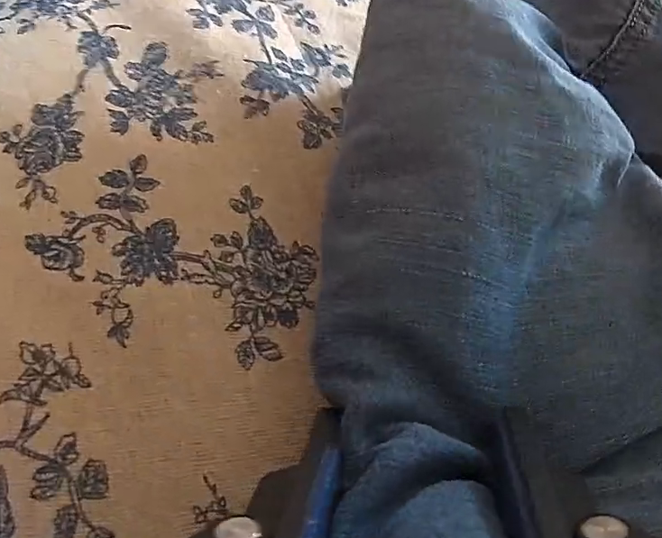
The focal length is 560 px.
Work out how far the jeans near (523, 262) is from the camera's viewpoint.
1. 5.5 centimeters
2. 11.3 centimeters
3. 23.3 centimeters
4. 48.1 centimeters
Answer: 2
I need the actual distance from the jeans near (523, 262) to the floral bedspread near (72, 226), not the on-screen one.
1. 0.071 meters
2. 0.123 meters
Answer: 2
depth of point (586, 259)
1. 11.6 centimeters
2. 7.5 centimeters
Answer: 1
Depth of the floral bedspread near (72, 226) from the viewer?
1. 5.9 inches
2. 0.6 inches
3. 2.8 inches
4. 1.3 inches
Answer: 1
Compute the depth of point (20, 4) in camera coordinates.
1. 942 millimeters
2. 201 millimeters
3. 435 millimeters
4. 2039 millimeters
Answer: 2
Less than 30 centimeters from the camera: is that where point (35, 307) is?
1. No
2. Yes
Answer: 2
